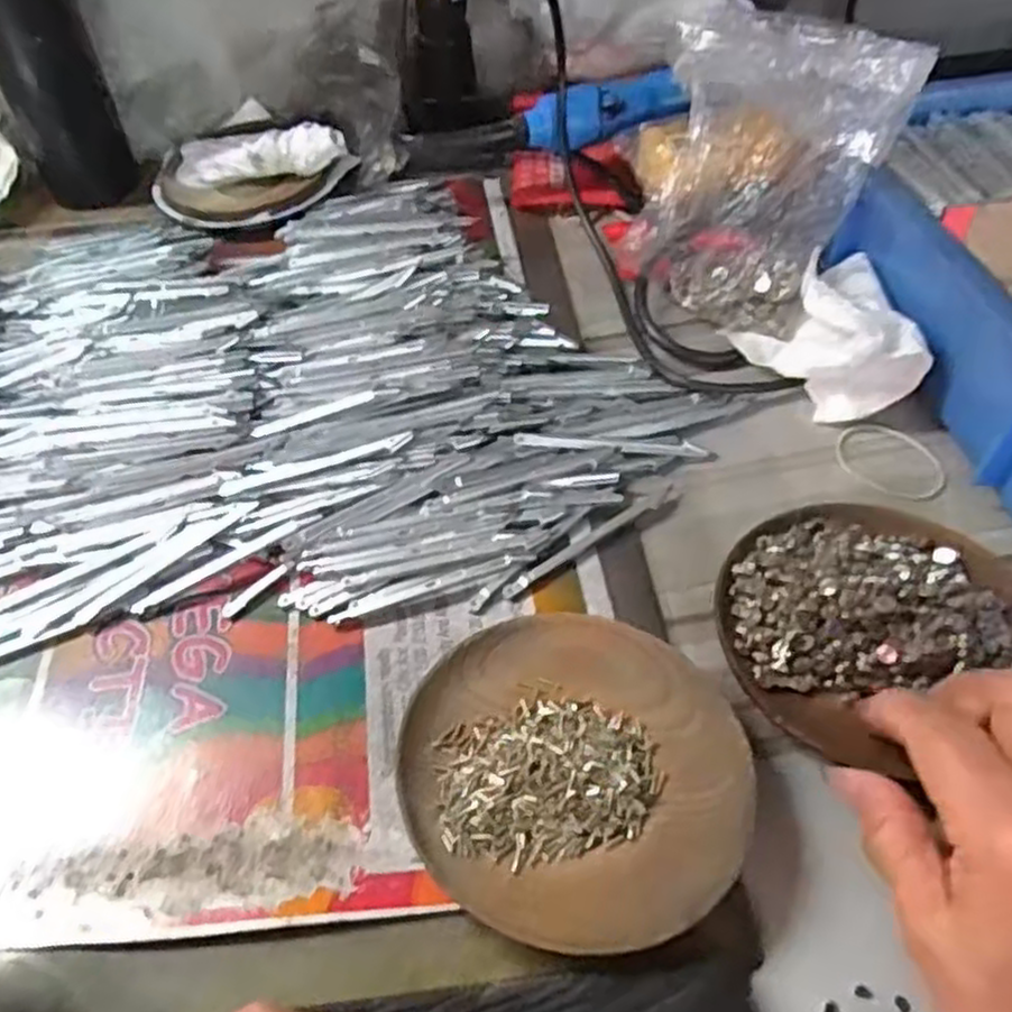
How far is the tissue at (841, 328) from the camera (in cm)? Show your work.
Edges: (736, 350), (864, 253)
Physical size ≈ 7.8 cm
Size in the image = √((864 − 736)² + (350 − 253)²) = 161 px
Focal length ≈ 830 px
Depth = focal length × physical size / size in the image = 830 × 7.8 / 161 = 40.2 cm
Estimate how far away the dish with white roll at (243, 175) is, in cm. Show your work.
Edges: (151, 194), (360, 159)
Physical size ≈ 14.0 cm
Size in the image = √((360 − 151)² + (194 − 159)²) = 212 px
Depth = focal length × physical size / size in the image = 830 × 14.0 / 212 = 54.8 cm
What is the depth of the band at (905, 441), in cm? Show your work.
Edges: (837, 436), (948, 488)
Physical size ≈ 5.6 cm
Size in the image = √((948 − 837)² + (488 − 436)²) = 123 px
Depth = focal length × physical size / size in the image = 830 × 5.6 / 123 = 37.8 cm
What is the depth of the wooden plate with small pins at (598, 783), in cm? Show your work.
Edges: (396, 783), (756, 783)
Physical size ≈ 12.5 cm
Size in the image = 756 − 396 = 360 px
Depth = focal length × physical size / size in the image = 830 × 12.5 / 360 = 28.8 cm
